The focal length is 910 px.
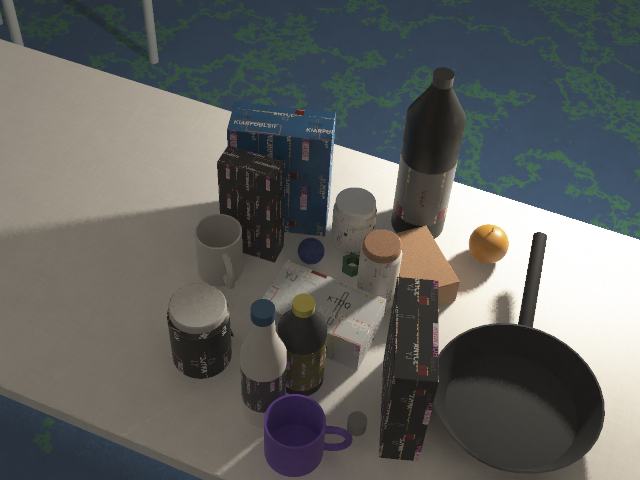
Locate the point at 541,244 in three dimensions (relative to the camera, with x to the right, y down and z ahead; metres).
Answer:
(0.341, 0.007, 1.403)

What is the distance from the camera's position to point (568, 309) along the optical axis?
1412 mm

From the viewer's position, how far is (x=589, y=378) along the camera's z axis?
1282mm

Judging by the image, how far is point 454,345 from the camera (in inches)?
51.59

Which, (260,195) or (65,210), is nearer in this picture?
(260,195)

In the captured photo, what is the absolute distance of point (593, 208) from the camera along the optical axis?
2.448 metres

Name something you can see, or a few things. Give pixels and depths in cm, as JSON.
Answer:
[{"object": "mug", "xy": [222, 259], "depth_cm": 136.7}]

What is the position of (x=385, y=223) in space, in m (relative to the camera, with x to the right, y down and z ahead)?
(0.109, -0.027, 1.516)

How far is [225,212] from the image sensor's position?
4.601ft

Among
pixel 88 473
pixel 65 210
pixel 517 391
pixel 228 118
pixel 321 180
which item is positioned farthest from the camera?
pixel 88 473

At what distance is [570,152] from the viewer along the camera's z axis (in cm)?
259.2

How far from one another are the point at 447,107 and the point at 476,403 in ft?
1.388

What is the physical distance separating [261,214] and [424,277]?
0.264 meters

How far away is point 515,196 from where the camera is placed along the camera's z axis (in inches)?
97.07

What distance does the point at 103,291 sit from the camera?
4.585 ft

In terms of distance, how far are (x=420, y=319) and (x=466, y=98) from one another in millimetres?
1703

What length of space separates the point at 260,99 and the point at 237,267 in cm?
136.8

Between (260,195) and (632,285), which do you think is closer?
(260,195)
